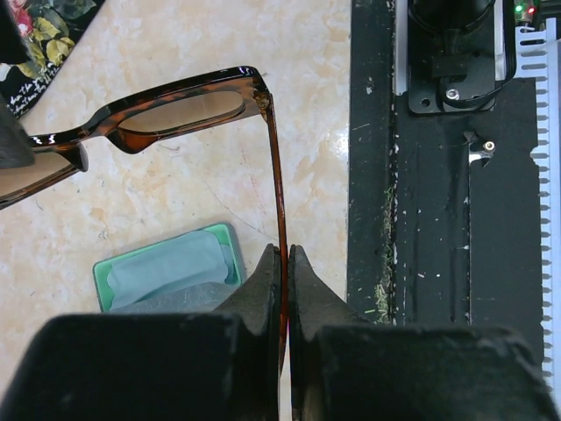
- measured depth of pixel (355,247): 321 mm.
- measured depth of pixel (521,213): 277 mm.
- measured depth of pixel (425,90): 299 mm.
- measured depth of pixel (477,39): 286 mm.
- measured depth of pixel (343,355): 32 mm.
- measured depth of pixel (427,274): 294 mm.
